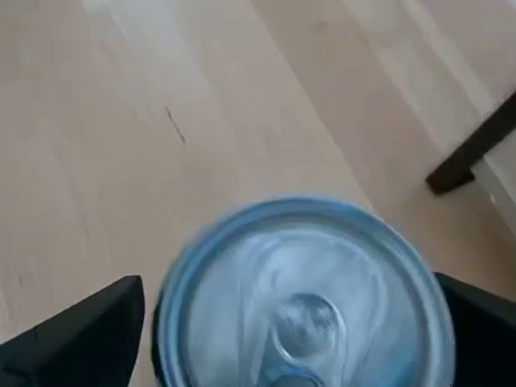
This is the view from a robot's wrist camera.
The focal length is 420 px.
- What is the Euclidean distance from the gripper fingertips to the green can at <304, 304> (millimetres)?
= 30
